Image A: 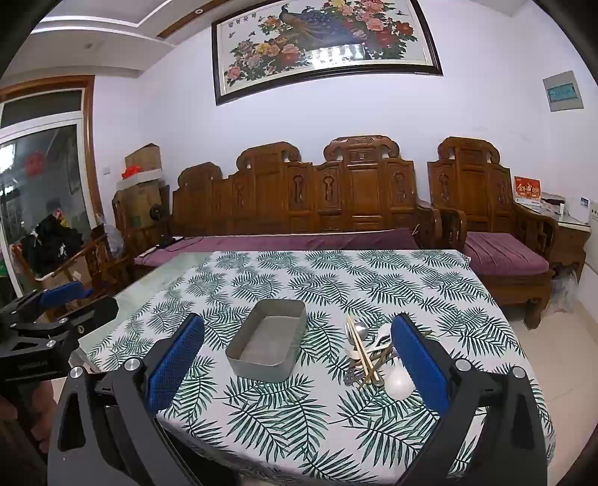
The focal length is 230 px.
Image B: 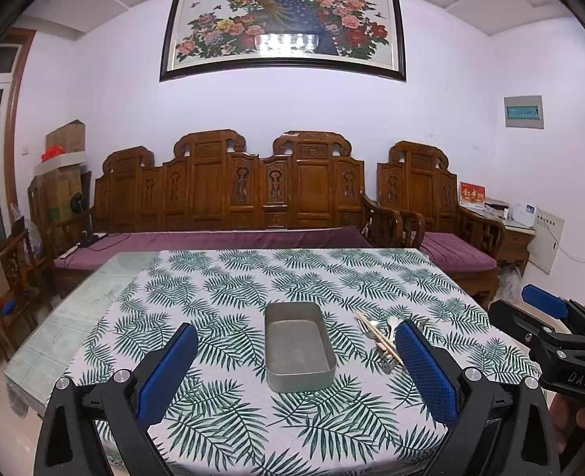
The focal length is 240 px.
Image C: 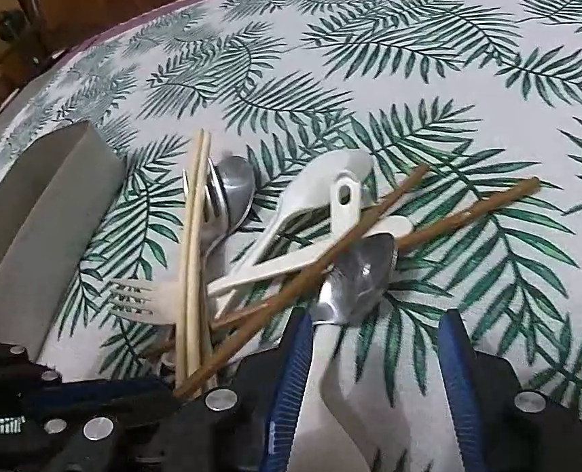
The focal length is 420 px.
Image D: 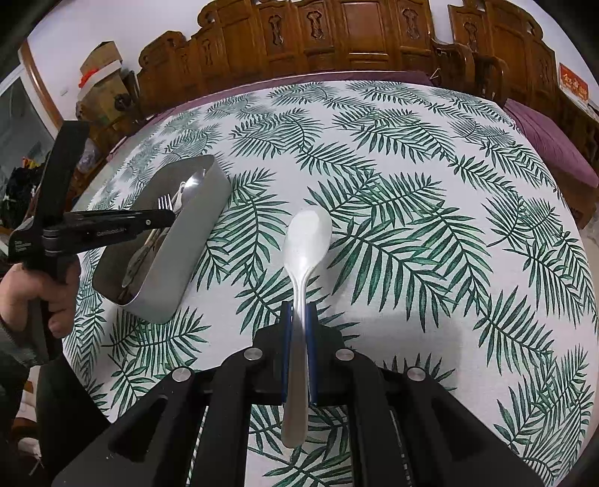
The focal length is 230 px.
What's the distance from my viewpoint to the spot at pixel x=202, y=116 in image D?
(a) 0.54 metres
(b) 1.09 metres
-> (a)
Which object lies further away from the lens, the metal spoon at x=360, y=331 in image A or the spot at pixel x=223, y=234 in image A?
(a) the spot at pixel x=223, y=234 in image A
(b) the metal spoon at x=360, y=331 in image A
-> (a)
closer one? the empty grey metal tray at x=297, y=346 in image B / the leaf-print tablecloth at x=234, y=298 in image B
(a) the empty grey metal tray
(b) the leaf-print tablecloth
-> (a)
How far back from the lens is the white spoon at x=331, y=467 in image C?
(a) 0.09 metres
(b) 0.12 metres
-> (b)
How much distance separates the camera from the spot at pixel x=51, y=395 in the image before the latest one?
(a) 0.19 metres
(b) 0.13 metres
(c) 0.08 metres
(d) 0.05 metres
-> (b)
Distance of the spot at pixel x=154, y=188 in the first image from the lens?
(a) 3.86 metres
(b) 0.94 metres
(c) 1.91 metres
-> (c)
